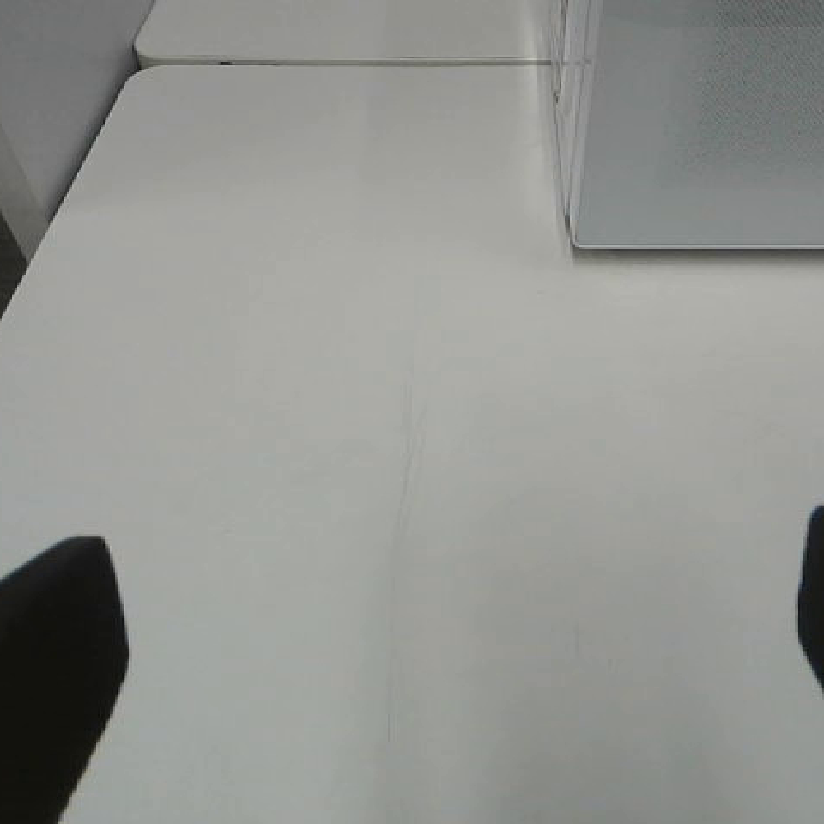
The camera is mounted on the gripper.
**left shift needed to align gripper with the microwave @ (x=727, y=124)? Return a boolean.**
false

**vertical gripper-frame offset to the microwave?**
0.035 m up

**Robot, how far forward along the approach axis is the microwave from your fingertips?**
roughly 0.381 m

